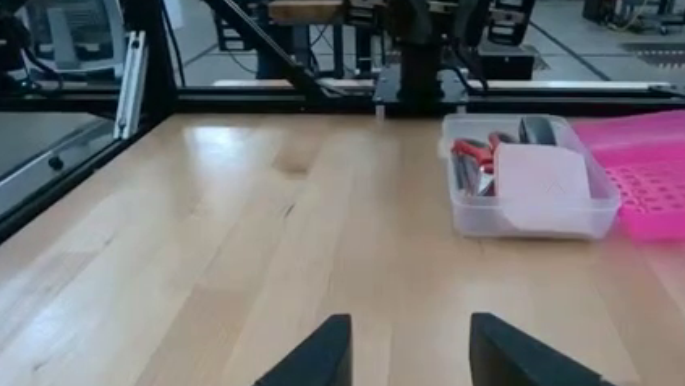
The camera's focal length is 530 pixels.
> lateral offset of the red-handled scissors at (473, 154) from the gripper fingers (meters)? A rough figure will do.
right: 0.09 meters
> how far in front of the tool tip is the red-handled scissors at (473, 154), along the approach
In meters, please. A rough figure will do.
0.42 meters
